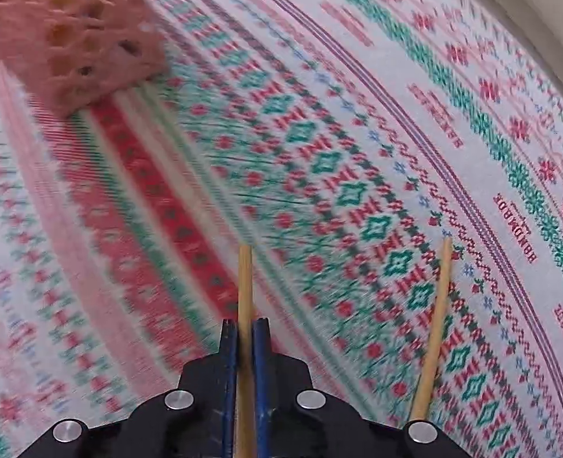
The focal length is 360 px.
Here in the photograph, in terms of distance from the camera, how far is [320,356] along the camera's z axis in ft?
0.441

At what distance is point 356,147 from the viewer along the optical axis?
156 mm

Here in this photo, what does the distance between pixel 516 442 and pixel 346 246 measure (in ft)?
0.458

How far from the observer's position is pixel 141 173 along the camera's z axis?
0.484 ft

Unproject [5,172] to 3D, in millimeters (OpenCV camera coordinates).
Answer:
(-143, -32, 144)

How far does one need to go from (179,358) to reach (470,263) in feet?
0.436

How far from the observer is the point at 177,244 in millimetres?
141

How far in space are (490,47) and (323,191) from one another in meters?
0.160

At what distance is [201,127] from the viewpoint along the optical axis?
0.505ft

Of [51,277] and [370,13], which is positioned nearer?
[51,277]

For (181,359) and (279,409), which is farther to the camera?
(181,359)

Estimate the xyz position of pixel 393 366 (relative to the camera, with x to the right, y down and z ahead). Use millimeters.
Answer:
(47, 56, 135)

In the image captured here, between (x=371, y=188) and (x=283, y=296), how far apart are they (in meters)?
0.060

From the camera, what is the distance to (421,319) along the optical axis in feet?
0.459

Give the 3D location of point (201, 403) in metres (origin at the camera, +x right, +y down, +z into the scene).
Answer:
(-0.019, 0.042, 0.077)

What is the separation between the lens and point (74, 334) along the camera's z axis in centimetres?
12.9

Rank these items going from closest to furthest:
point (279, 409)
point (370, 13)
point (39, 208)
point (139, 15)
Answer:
point (279, 409) < point (139, 15) < point (39, 208) < point (370, 13)

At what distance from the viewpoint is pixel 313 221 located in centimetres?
14.7

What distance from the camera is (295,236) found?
0.475ft

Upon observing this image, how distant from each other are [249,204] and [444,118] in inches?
4.29

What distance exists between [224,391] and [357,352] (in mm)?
71

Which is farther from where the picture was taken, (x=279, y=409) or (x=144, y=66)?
(x=144, y=66)

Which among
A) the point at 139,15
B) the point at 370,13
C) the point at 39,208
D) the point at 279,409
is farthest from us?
the point at 370,13
